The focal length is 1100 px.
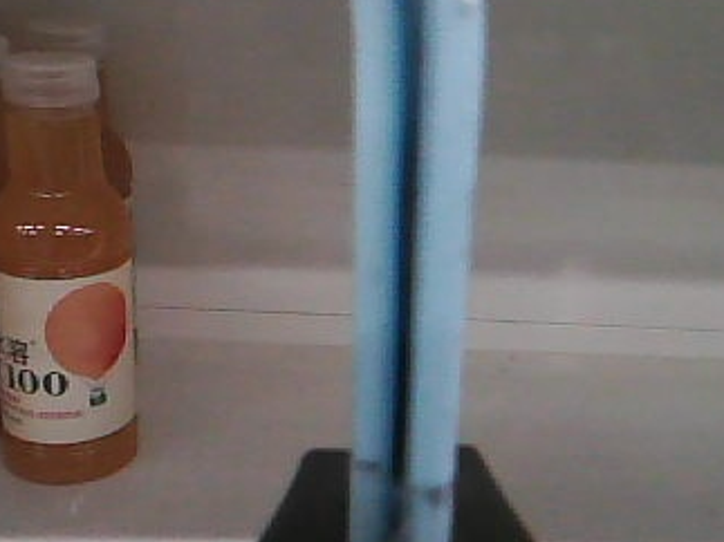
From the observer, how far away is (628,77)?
0.622 metres

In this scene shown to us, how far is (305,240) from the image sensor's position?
0.629 m

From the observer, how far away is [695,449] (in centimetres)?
56.1

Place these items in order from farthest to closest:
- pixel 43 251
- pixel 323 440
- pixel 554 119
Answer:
pixel 554 119
pixel 323 440
pixel 43 251

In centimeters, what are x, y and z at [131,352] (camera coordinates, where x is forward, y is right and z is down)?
(51.6, -10.6, 3.8)

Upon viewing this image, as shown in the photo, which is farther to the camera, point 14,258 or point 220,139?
point 220,139

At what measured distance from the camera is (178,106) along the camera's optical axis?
1.975 feet

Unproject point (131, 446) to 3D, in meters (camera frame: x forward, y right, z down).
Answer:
(0.527, -0.108, 0.083)

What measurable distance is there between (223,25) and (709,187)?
29.8 centimetres

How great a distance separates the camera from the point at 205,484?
1.687 feet

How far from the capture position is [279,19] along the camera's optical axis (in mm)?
581

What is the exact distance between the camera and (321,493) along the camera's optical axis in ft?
0.333

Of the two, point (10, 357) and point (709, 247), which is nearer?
point (10, 357)

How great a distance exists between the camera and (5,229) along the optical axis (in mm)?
474

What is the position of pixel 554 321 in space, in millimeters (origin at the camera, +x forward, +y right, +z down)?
(659, 116, 30)

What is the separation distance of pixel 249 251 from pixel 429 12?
0.555 metres

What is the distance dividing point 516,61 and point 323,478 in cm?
53.1

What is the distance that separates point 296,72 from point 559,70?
0.486ft

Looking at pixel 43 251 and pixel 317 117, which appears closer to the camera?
pixel 43 251

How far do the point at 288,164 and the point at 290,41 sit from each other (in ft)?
0.226

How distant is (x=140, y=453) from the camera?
0.538 m

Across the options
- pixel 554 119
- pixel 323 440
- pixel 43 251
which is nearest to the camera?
pixel 43 251
